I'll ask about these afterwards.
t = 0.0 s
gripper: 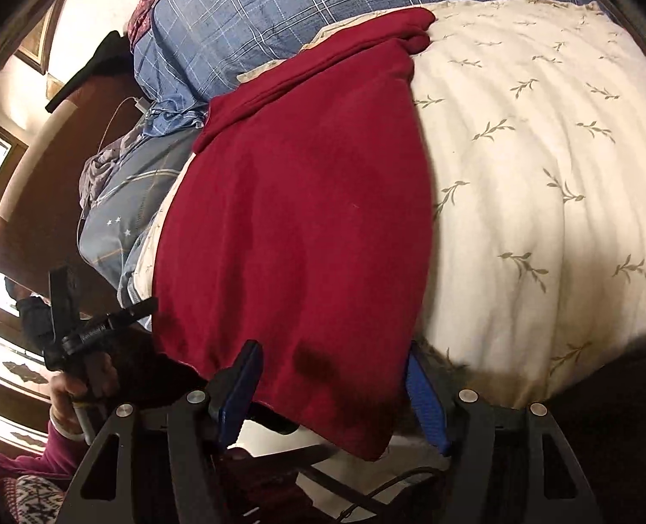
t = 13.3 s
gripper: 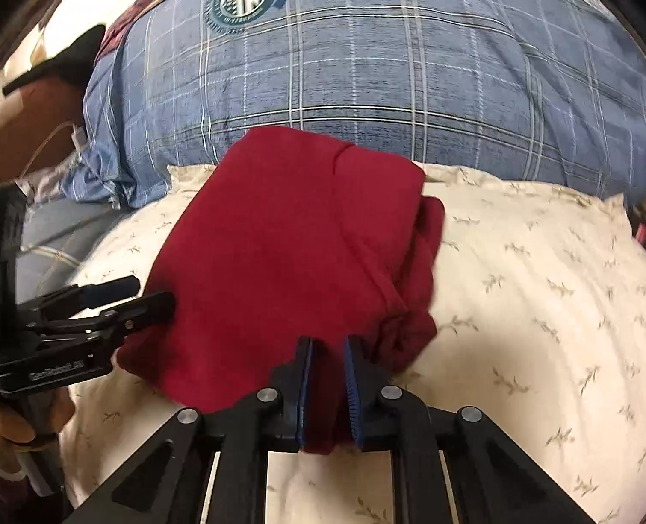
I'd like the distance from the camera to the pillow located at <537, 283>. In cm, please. 15.5
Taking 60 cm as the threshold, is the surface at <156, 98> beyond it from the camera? No.
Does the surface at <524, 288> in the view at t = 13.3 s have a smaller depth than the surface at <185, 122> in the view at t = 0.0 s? Yes.
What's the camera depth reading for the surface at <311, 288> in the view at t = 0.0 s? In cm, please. 13.8
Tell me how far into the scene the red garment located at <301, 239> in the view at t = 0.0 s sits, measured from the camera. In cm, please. 15.3
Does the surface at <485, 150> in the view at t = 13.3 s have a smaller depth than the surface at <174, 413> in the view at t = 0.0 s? No.
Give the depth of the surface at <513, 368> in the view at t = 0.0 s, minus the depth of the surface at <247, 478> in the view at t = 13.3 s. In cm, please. 3.3
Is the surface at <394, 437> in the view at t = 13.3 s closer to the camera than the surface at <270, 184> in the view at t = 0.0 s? Yes.
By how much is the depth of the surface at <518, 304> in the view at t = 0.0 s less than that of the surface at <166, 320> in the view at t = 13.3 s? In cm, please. 7.0
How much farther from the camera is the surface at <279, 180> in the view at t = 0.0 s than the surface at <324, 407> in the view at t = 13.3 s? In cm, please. 7.1
